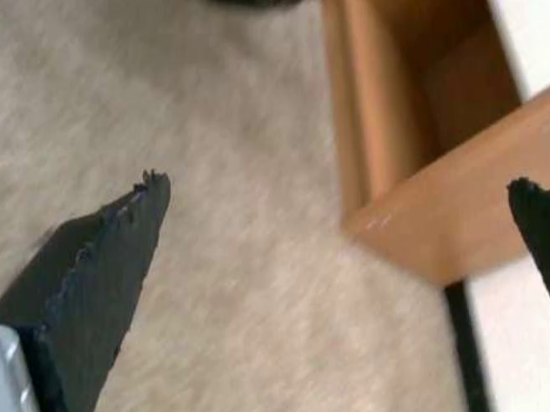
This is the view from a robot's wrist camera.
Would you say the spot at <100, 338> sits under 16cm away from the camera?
Yes.
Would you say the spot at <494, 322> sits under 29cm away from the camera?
No.
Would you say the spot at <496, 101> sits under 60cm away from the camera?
No.
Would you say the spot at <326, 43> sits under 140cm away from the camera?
Yes.
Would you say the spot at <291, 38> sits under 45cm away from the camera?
No.
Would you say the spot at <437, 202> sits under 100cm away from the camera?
Yes.
